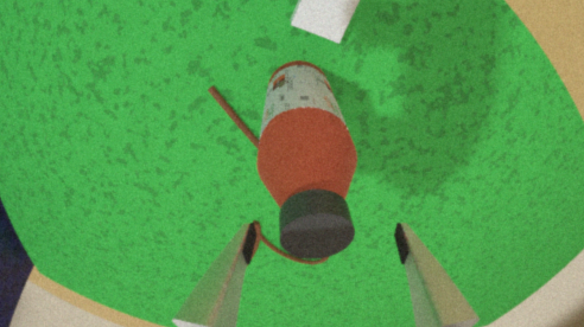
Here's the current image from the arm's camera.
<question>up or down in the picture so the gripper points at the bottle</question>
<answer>up</answer>
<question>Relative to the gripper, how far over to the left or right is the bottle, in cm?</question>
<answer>left: 0.8</answer>
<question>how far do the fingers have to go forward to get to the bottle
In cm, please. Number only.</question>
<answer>1.1</answer>
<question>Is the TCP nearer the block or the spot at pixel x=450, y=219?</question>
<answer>block</answer>
